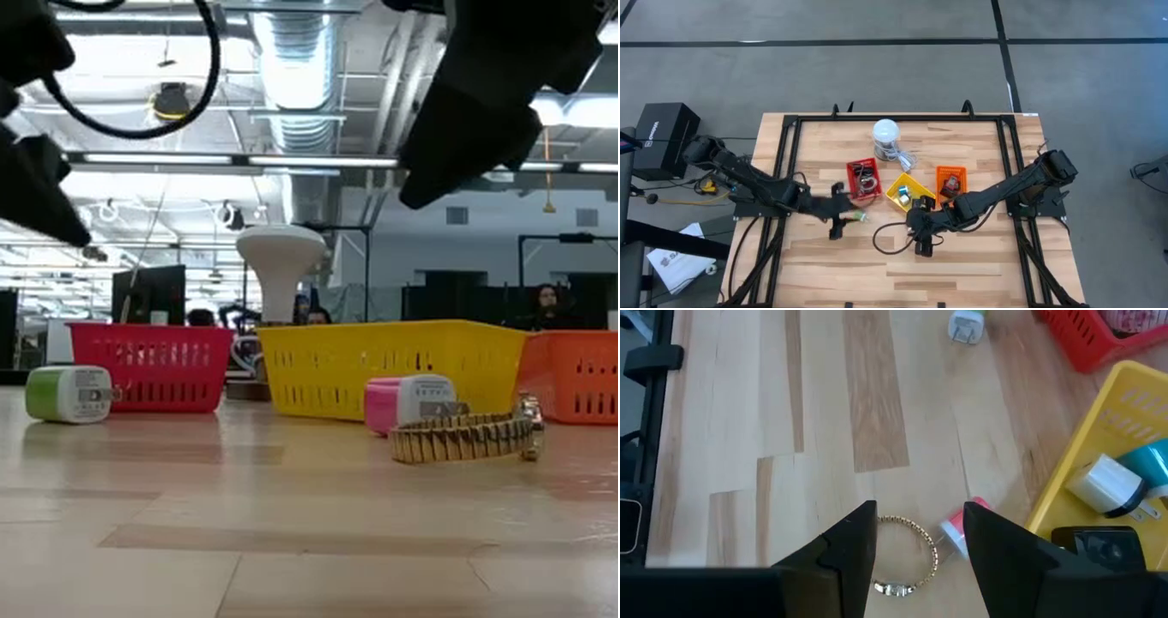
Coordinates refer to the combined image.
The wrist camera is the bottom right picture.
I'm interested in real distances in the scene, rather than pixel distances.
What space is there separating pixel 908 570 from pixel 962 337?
203 millimetres

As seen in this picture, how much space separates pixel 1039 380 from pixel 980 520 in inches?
7.85

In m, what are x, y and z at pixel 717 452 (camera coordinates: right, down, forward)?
(-0.161, -0.013, 0.252)

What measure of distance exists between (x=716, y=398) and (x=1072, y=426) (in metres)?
0.321

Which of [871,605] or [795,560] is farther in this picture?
[871,605]

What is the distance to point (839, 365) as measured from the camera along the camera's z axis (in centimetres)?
26.3

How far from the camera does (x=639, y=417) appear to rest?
0.273m

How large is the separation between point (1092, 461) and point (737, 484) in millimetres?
291

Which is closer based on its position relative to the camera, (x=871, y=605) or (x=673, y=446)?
(x=871, y=605)

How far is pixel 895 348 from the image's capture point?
26.1 centimetres

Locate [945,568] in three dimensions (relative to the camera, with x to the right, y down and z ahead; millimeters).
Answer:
(37, 76, 207)

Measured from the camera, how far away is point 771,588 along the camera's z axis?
0.118 ft

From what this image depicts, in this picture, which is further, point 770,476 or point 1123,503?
point 770,476

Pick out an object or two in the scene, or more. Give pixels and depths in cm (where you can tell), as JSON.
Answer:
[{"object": "pink charger", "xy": [957, 518], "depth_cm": 19.0}, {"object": "yellow tray", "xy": [1099, 421]}, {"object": "gold watch band", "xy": [907, 558]}]

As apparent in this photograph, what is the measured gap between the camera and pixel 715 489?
0.243 m

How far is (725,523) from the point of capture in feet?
0.767

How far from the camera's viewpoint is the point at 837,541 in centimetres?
7.1

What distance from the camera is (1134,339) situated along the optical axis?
17.7 centimetres
